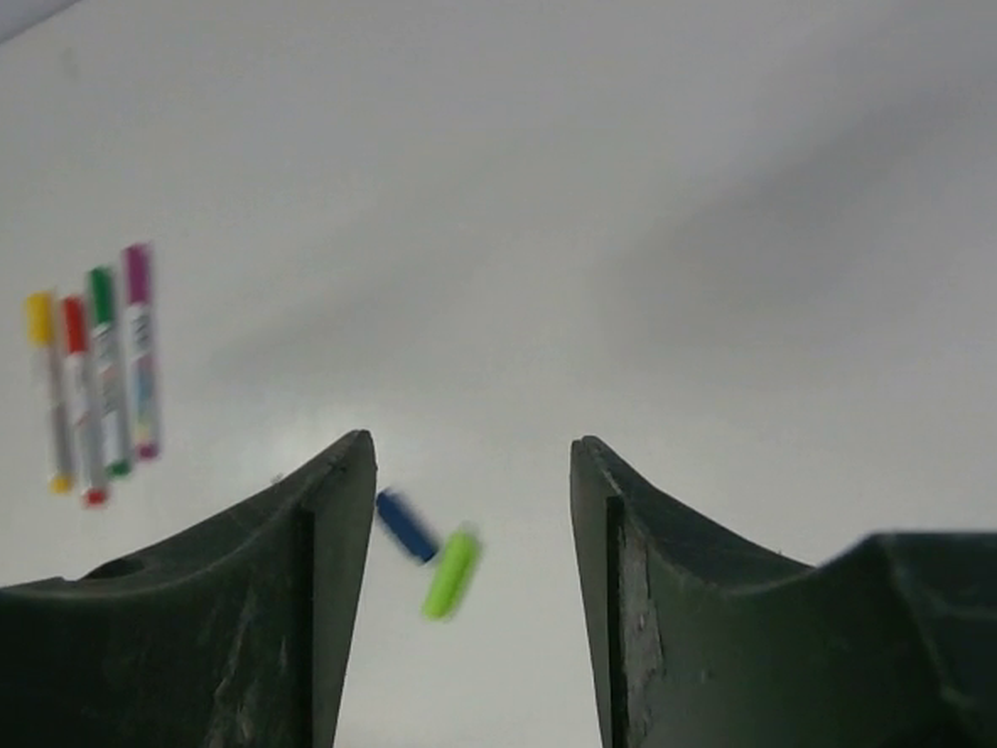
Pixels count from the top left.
Holding the gripper still, which way must the yellow pen at (x=41, y=303) be shifted, left or right as the camera sees it, to end up at the gripper?
Answer: right
If someone slid the yellow pen at (x=41, y=303) farther out on the gripper's same side, would it move left or right as seen by the camera?
Answer: left
Treated as a south-up map, would the pink pen at (x=135, y=257) lie to the south of the red pen at (x=78, y=370)?
Answer: yes
